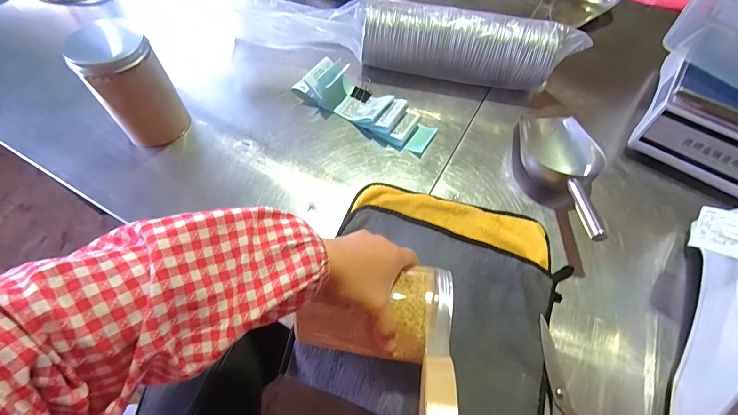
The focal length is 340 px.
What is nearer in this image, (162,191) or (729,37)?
(162,191)

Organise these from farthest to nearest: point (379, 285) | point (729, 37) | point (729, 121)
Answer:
point (729, 37), point (729, 121), point (379, 285)

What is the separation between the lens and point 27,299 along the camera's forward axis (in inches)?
7.37

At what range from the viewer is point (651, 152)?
0.55 metres

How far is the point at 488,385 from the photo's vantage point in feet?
1.24

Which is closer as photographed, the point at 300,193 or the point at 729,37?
the point at 300,193

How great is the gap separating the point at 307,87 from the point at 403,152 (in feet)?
0.68

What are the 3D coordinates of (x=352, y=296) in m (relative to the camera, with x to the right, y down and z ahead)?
(-0.014, 0.078, 0.299)

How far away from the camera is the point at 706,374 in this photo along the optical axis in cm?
35.3

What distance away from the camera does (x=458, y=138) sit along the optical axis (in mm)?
568

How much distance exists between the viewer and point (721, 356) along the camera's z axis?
0.35 m

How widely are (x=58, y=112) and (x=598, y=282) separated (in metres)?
0.85

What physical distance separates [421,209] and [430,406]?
28.6 centimetres

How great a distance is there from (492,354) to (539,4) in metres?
0.79

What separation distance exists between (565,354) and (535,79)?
0.43 meters

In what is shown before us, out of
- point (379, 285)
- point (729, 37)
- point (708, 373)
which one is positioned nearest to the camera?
point (379, 285)

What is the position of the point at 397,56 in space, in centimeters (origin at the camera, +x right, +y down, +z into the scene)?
(5.0, -26.6, 60.4)

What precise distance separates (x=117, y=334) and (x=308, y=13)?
0.59 metres

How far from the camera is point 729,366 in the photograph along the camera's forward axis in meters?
0.34

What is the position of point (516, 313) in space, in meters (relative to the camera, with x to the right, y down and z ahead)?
(0.177, 0.128, 0.412)

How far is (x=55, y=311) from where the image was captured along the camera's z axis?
0.19 metres

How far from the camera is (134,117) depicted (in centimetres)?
48.5
